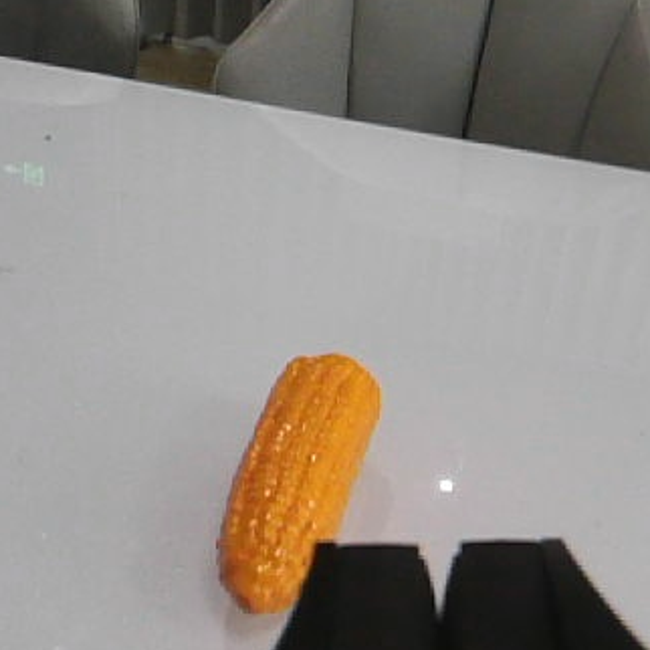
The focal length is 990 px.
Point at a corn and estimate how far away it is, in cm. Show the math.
Pixel: (305, 451)
Endpoints: (241, 462), (345, 500)
Apparent size = √((345 − 241)² + (500 − 462)²) = 111 px
Real size ≈ 4.1 cm
Depth = focal length × real size / apparent size = 990 × 4.1 / 111 = 36.6 cm
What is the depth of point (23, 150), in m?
0.702
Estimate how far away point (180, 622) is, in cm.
34.0
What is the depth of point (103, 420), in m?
0.434
